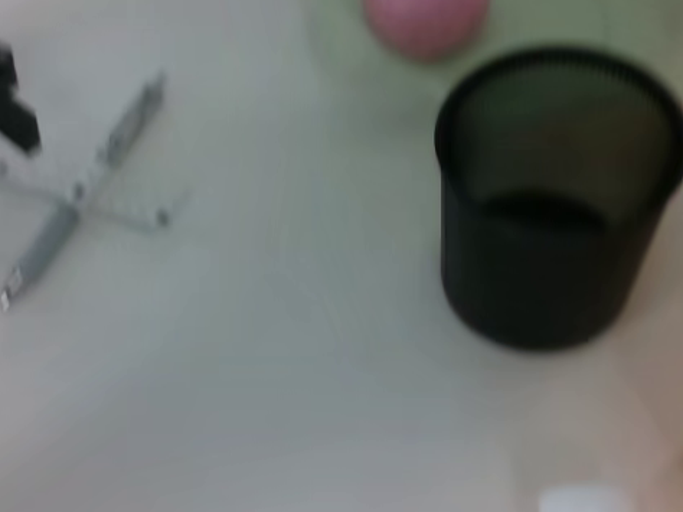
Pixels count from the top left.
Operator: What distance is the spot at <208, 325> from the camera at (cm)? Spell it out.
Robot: thirty-nine centimetres
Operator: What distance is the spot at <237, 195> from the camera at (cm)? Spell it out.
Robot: forty-two centimetres
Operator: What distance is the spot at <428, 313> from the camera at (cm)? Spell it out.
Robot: thirty-eight centimetres
